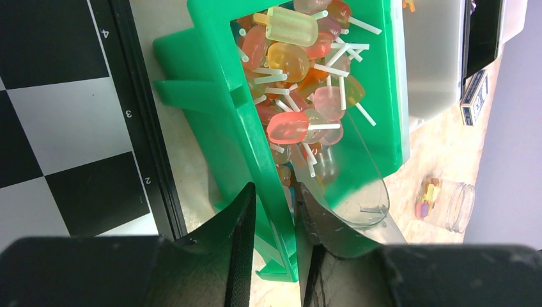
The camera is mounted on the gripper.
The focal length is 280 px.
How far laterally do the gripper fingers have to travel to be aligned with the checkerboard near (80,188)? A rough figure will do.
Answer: Probably 88 mm left.
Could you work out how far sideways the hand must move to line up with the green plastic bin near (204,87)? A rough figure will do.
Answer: Roughly 28 mm left for the green plastic bin near (204,87).
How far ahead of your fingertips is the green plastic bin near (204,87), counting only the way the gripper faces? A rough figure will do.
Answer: 8 mm or so.
